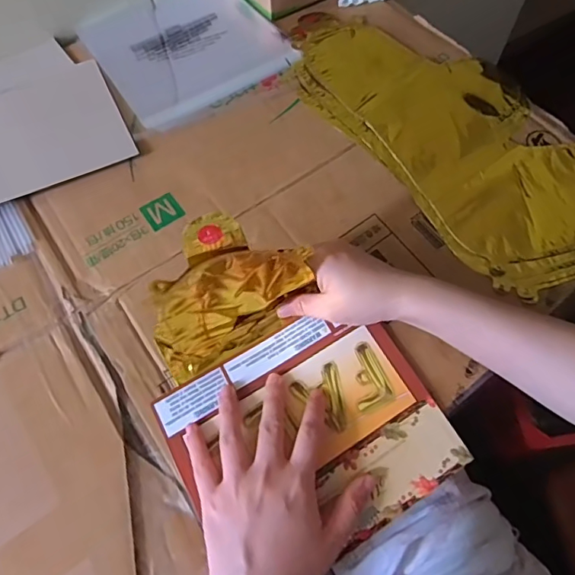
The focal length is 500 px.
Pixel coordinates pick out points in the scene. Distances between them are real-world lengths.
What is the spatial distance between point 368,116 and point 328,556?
15.78 inches

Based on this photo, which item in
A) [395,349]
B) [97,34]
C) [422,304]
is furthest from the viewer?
[97,34]

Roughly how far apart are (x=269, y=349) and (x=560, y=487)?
19.39 inches

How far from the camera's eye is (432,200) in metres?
0.482

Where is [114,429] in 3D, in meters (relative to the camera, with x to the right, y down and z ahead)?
(-0.130, 0.104, 0.411)

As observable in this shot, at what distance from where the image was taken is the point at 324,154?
0.504 meters

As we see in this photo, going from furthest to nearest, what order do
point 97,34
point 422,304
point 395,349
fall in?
point 97,34 → point 395,349 → point 422,304

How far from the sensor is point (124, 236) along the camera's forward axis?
47.4 cm

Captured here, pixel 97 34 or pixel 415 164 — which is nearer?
pixel 415 164

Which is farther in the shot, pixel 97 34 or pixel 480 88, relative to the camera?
pixel 97 34

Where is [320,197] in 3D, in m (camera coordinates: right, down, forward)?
(0.034, -0.091, 0.485)

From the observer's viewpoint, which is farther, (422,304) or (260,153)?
(260,153)

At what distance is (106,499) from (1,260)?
229 mm

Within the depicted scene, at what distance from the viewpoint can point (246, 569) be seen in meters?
0.335

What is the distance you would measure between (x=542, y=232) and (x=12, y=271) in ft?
1.607

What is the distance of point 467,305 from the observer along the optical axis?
0.376 m

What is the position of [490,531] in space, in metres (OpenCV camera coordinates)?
(0.213, 0.246, 0.553)

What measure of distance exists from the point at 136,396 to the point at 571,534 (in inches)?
23.14

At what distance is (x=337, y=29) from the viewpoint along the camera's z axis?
1.907 feet

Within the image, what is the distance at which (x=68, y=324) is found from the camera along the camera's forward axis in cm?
44.1

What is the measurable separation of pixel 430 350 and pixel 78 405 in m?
0.286

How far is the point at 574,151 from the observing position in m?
0.510

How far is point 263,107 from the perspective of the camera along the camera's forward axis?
1.758 ft
